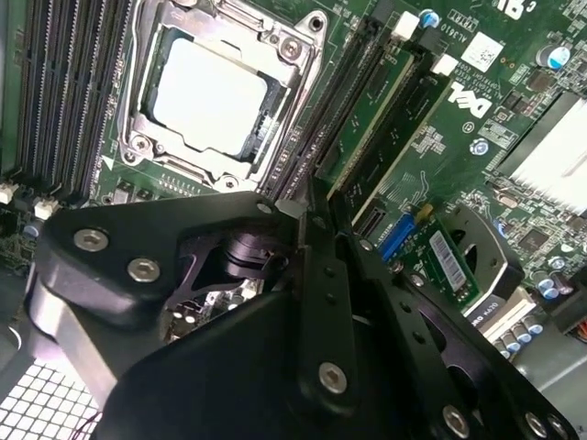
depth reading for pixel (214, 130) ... 6.5 in.
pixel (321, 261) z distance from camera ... 3.8 in.
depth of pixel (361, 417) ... 2.5 in.
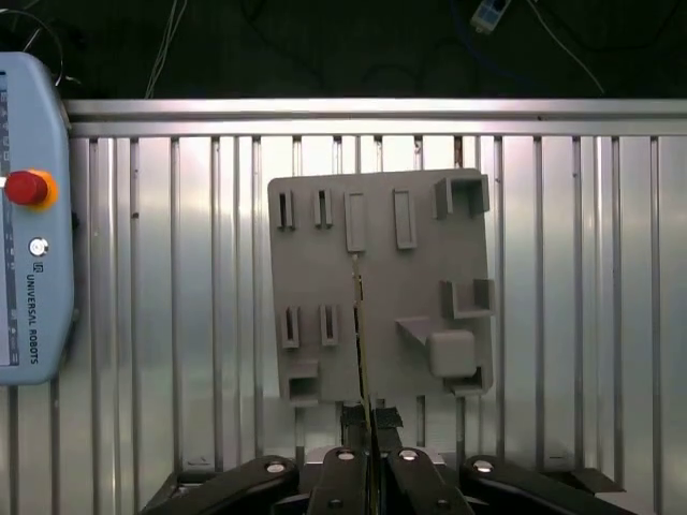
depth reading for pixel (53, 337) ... 14.7 in.
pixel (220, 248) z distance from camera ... 16.4 in.
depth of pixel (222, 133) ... 16.3 in.
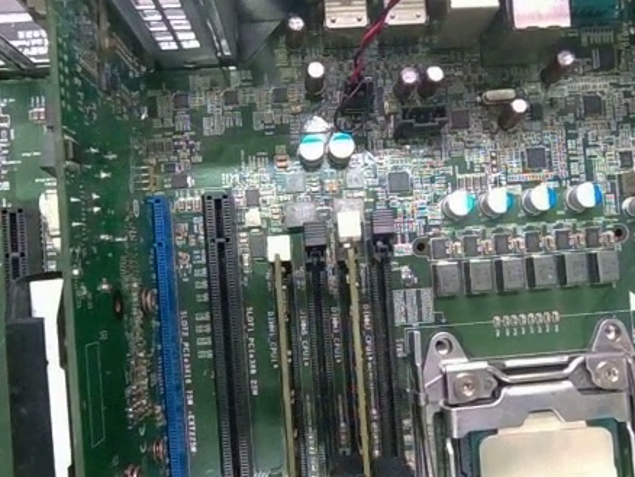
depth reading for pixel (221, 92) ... 7.4 in.
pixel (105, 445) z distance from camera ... 4.8 in.
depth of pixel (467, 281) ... 7.1 in.
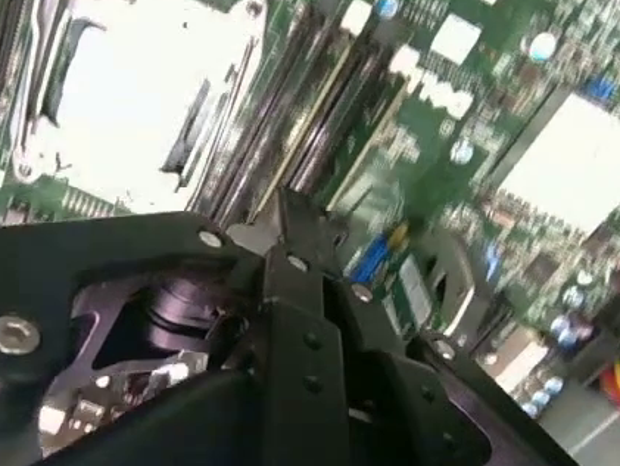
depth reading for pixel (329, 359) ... 3.6 in.
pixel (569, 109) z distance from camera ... 8.3 in.
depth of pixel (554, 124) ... 8.4 in.
